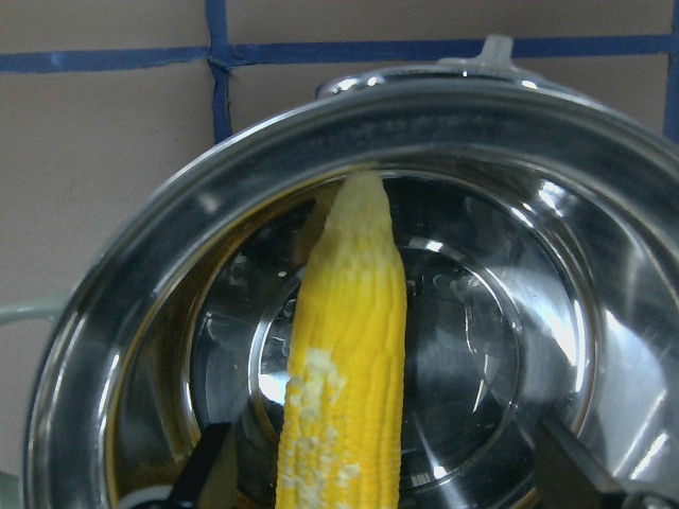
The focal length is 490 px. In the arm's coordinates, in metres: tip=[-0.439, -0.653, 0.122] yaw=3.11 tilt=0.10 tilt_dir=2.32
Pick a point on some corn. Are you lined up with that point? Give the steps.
Corn: at (341, 437)
Spot straight below the gripper: (369, 392)
Offset right in the picture ~ -0.010 m
Offset up in the picture ~ -0.018 m
Picture right, in the arm's axes = (cos(yaw), sin(yaw)) = (cos(3.11), sin(3.11)) = (-1.000, 0.032)
Picture up, in the arm's axes = (-sin(yaw), cos(yaw)) = (-0.032, -1.000)
Move = offset right * picture right + offset up * picture up = -0.010 * (-1.000, 0.032) + (-0.018) * (-0.032, -1.000) = (0.011, 0.018) m
Goal = tip + move = (-0.439, -0.653) + (0.011, 0.018) = (-0.428, -0.635) m
Distance to move = sqrt(0.011**2 + 0.018**2) = 0.021 m
Lined up (within 0.02 m)? 0.021 >= 0.02, so no
